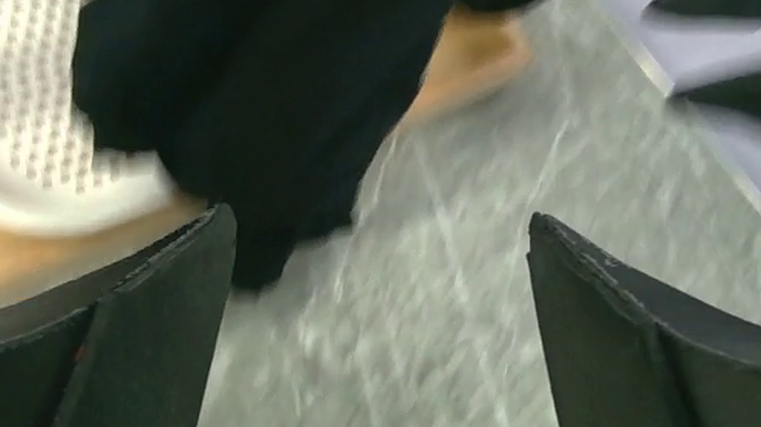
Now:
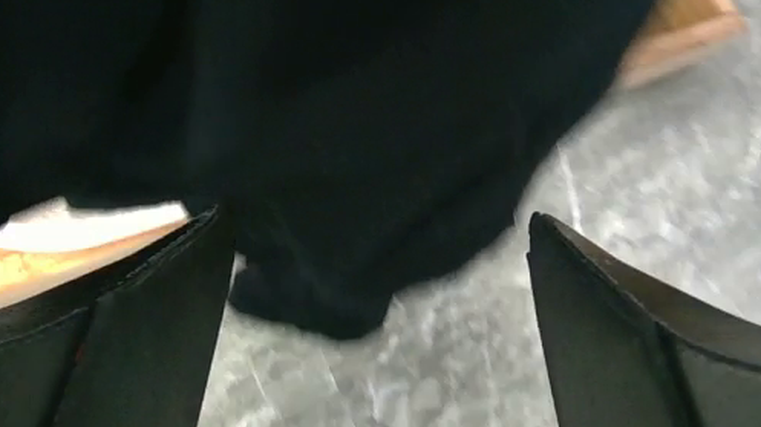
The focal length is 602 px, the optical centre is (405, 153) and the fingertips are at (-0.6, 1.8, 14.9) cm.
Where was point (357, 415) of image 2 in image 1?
[293, 355]
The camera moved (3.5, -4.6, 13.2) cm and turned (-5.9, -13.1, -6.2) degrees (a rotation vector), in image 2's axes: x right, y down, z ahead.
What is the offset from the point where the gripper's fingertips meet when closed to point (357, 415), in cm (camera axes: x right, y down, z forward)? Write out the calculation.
In image 1: (293, 355)
Lens distortion: small
Without the rotation = (293, 355) rotated by (5.9, 13.1, 6.2) degrees = (416, 280)
Shift in y = 280 − 415 = -135 px
Pixels from centre = 280 − 153 = 127 px
Depth = (focal length × move down − pixels from centre × move ahead) / shift = (602 × (-4.6) − 127 × 13.2) / (-135) = (-2769.2 − 1676.4) / (-135) = -4445.6 / (-135) = 32.9 cm
Right of the camera = (x − centre x) × depth / focal length = (357 − 405) × 32.9 / 602 = -2.6 cm
Down from the camera = (y − centre y) × depth / focal length = (415 − 153) × 32.9 / 602 = 14.3 cm
From the fingertips = (right, down, depth) − fingertips = (-2.6, 14.3, 32.9) − (-0.6, 1.8, 14.9) = (-2.0, 12.5, 18.0) cm
Between the fingers? no
